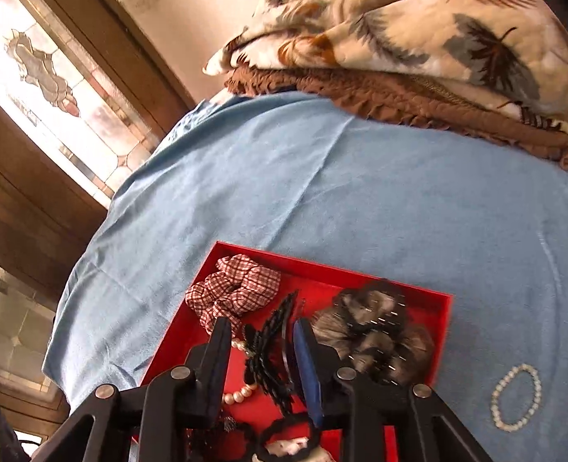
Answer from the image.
Operator: What's the camera's distance to point [145, 113]?
1. 17.6 centimetres 2. 38.4 centimetres 3. 83.7 centimetres
Robot: 3
Operator: Is point [399, 261] nearer to the point the photo was taken from than point [335, 416]?
1. No 2. Yes
Robot: 1
Operator: Camera-wise, point [264, 431] or point [139, 258], which is closer?
1. point [264, 431] 2. point [139, 258]
Robot: 1
Operator: Point [198, 363] vs point [191, 129]: is the first one farther from the camera?
1. No 2. Yes
Robot: 1
Operator: Length of the straight line joining point [139, 258] and point [264, 431]?
1. 32.6 centimetres 2. 21.5 centimetres
Robot: 1
